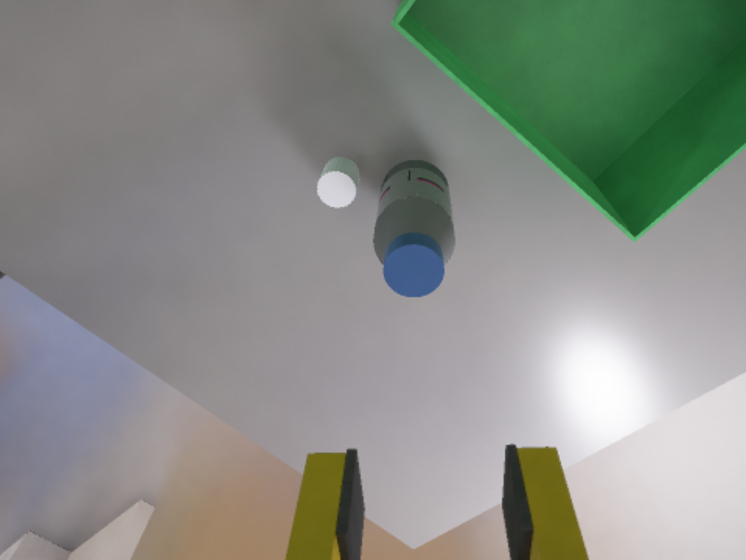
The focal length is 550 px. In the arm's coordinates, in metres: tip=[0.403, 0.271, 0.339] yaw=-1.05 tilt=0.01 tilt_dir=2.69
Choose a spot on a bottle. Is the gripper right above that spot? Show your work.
Bottle: pixel (414, 227)
Going straight down, the gripper lands at: (424, 149)
Error right in the picture ≈ -0.005 m
Error up in the picture ≈ -0.013 m
Picture right, in the arm's axes = (cos(yaw), sin(yaw)) = (cos(-1.05), sin(-1.05)) = (0.498, -0.867)
Picture up, in the arm's axes = (-sin(yaw), cos(yaw)) = (0.867, 0.498)
Move = error right × picture right + error up × picture up = -0.005 × (0.498, -0.867) + (-0.013) × (0.867, 0.498) = (-0.014, -0.002) m
New position = tip + move = (0.403, 0.271) + (-0.014, -0.002) = (0.389, 0.269) m
Distance to move = √((-0.014)² + (-0.002)²) = 0.014 m
Lined up (within 0.02 m)? 0.014 < 0.02, so yes
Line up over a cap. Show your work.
Cap: pixel (339, 182)
Going straight down, the gripper lands at: (424, 149)
Error right in the picture ≈ -0.051 m
Error up in the picture ≈ -0.010 m
Picture right, in the arm's axes = (cos(yaw), sin(yaw)) = (cos(-1.05), sin(-1.05)) = (0.498, -0.867)
Picture up, in the arm's axes = (-sin(yaw), cos(yaw)) = (0.867, 0.498)
Move = error right × picture right + error up × picture up = -0.051 × (0.498, -0.867) + (-0.010) × (0.867, 0.498) = (-0.034, 0.039) m
New position = tip + move = (0.403, 0.271) + (-0.034, 0.039) = (0.369, 0.310) m
Distance to move = √((-0.034)² + 0.039²) = 0.052 m
Already lined up (within 0.02 m)? 0.052 ≥ 0.02, so no
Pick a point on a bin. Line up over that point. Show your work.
Bin: pixel (637, 81)
Going straight down, the gripper lands at: (424, 149)
Error right in the picture ≈ 0.124 m
Error up in the picture ≈ 0.035 m
Picture right, in the arm's axes = (cos(yaw), sin(yaw)) = (cos(-1.05), sin(-1.05)) = (0.498, -0.867)
Picture up, in the arm's axes = (-sin(yaw), cos(yaw)) = (0.867, 0.498)
Move = error right × picture right + error up × picture up = 0.124 × (0.498, -0.867) + 0.035 × (0.867, 0.498) = (0.092, -0.090) m
New position = tip + move = (0.403, 0.271) + (0.092, -0.090) = (0.495, 0.181) m
Distance to move = √(0.092² + (-0.090)²) = 0.129 m
Already lined up (within 0.02 m)? 0.129 ≥ 0.02, so no
